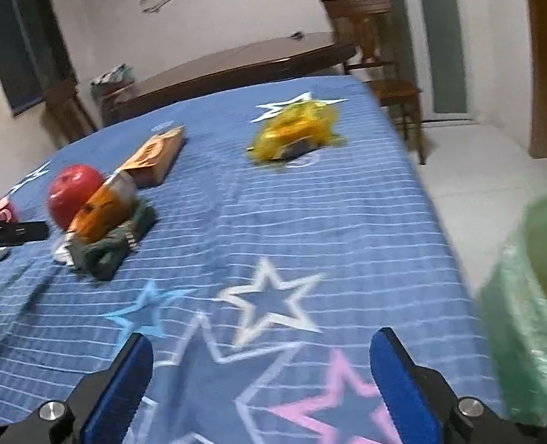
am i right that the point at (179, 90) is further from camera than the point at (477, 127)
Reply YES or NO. NO
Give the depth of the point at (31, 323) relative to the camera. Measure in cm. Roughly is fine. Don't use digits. twenty-four centimetres
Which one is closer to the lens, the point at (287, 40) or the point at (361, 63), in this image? the point at (287, 40)
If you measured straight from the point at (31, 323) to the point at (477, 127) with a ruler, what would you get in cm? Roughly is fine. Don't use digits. two hundred fifty-four centimetres
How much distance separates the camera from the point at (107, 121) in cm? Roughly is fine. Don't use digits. two hundred nineteen centimetres
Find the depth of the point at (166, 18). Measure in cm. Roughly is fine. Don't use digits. two hundred centimetres
